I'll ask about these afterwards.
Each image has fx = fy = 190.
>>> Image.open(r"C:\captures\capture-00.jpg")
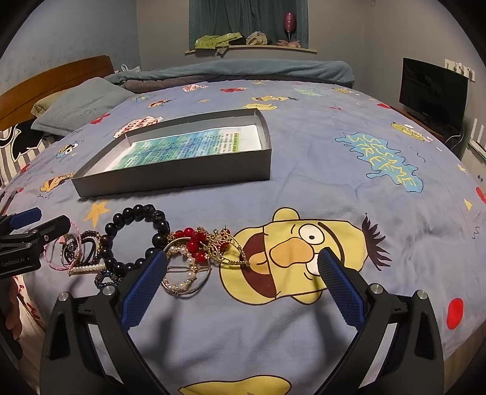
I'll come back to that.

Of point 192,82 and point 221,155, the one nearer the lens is point 221,155.
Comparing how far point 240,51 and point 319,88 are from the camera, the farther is point 240,51.
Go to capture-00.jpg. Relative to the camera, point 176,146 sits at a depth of 30.3 centimeters.
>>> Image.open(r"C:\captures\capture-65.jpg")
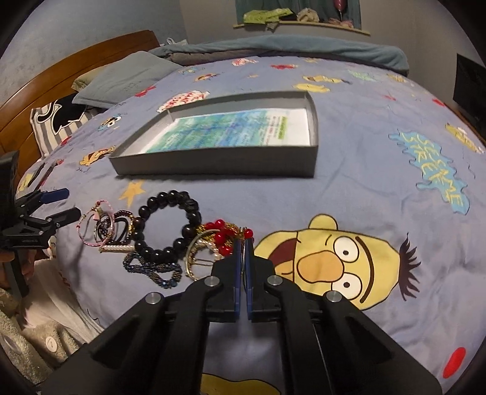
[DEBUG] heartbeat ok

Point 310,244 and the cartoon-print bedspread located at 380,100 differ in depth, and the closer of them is point 310,244.
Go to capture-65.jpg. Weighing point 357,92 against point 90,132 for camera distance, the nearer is point 357,92.
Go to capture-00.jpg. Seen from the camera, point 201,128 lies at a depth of 34.1 centimeters.
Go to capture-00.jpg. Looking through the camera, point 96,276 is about 13.8 centimeters away.
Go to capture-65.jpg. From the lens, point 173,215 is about 18.5 centimeters away.
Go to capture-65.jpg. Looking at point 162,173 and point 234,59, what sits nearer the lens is point 162,173.
